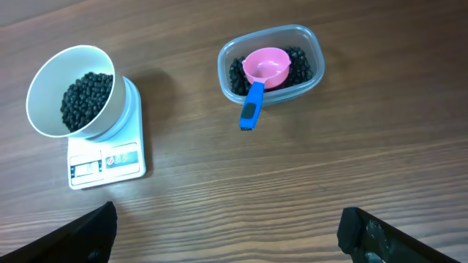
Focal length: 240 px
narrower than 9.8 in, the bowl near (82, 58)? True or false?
true
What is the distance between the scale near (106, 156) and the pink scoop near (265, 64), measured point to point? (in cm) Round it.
I get 33 cm.
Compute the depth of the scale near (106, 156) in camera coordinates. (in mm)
434 mm, roughly.
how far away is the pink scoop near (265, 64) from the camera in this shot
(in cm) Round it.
Roughly 41 cm from the viewpoint.
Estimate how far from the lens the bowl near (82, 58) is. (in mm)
I'd say 432 mm.
